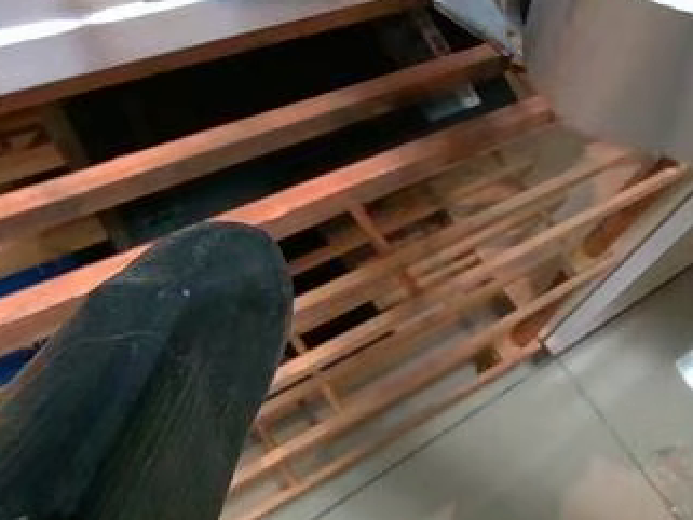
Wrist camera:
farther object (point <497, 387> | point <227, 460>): Point <497, 387>
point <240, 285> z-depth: 0.09 m
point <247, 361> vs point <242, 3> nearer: Point <247, 361>
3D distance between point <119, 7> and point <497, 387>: 0.72 m
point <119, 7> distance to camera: 0.24 m
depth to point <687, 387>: 0.94 m
